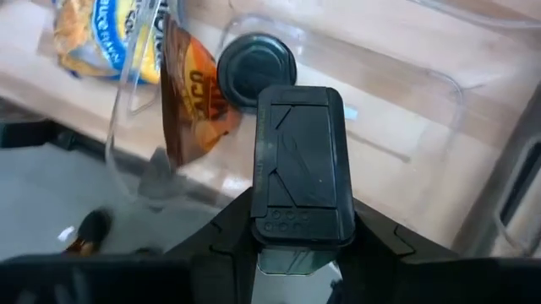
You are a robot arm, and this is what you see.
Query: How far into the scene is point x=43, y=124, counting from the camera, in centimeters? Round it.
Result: roughly 25 centimeters
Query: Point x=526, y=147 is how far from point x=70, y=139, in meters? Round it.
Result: roughly 0.42 meters
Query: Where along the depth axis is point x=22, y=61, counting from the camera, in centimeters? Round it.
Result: roughly 27 centimeters
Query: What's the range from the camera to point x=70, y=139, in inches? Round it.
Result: roughly 11 inches
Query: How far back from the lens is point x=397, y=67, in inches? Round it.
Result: roughly 10 inches
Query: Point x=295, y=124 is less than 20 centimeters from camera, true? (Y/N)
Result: Y
